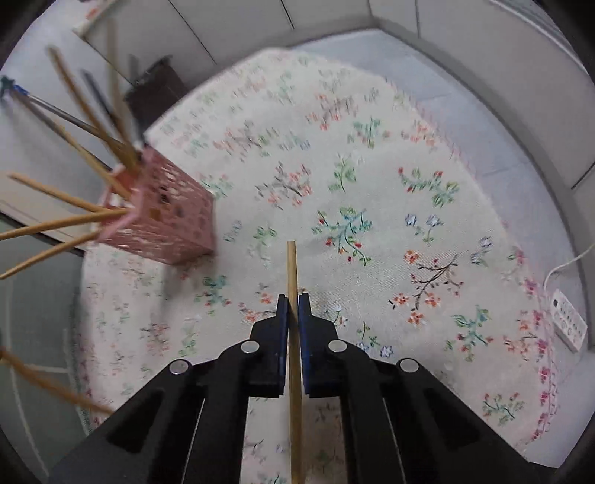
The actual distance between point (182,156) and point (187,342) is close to 23.9cm.
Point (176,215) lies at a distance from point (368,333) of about 17.6cm.
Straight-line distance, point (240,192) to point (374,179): 13.0cm.
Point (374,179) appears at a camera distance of 18.1cm.
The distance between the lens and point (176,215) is 17.2cm.
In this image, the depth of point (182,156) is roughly 27.5cm.
